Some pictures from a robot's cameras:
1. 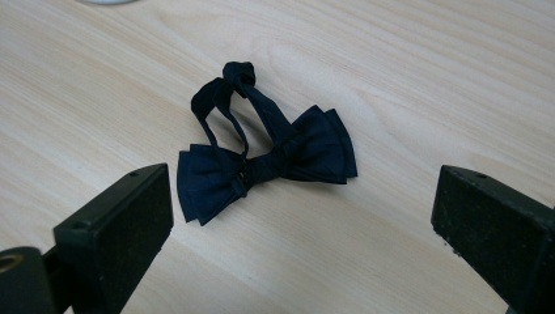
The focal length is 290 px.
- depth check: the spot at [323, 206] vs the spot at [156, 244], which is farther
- I think the spot at [323, 206].
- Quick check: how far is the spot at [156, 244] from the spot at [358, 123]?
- Around 15.4 cm, point to point.
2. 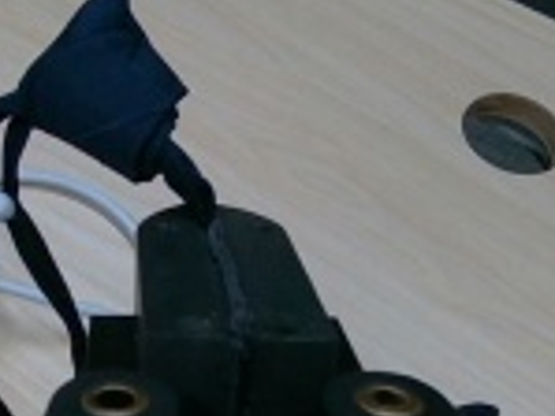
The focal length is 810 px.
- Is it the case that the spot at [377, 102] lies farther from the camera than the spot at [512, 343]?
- Yes.
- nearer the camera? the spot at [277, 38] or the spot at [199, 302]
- The spot at [199, 302] sits closer.
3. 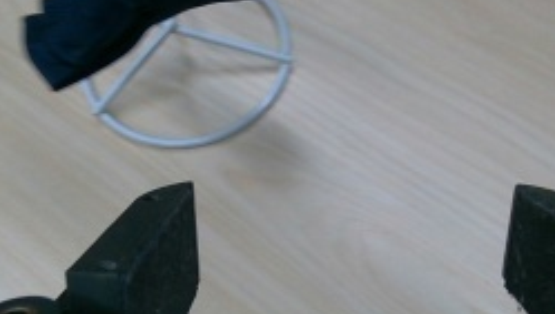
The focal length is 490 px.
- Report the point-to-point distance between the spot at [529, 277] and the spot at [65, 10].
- roughly 19.3 cm
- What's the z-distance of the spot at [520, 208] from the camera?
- Approximately 9.1 cm.
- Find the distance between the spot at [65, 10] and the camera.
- Maybe 20.2 cm.
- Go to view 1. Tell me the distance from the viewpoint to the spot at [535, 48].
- I'd estimate 19.4 cm.
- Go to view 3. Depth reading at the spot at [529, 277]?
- About 8.8 cm from the camera.
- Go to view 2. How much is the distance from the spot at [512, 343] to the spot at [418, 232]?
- Straight line: 6.1 cm.
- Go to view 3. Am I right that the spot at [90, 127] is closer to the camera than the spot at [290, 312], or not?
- No.
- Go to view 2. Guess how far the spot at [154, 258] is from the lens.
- Depth: 10.3 cm.
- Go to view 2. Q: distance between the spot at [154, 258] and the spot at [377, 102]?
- It comes to 32.3 cm.
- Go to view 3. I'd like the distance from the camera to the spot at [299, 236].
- About 27.2 cm from the camera.
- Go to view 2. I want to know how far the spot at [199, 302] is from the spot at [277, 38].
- 35.3 cm or so.
